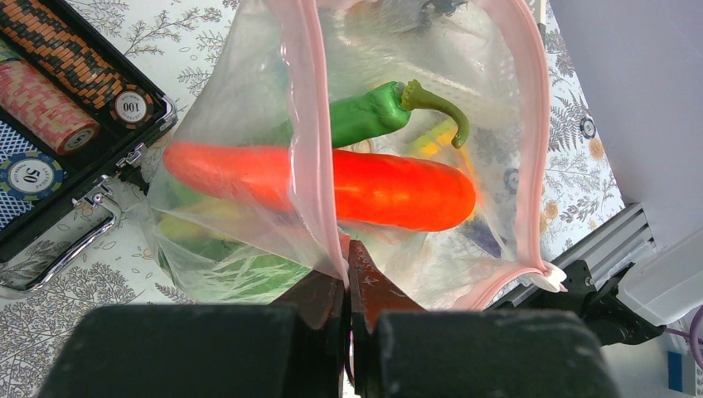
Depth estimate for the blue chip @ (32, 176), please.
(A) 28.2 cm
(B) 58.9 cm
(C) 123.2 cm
A
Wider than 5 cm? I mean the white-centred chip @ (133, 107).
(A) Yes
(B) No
B
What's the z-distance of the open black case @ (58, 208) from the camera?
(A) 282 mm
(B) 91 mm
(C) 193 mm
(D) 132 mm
A
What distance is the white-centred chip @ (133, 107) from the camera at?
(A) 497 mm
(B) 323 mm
B
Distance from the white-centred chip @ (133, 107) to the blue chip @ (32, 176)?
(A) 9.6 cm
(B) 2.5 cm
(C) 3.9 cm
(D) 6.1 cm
A
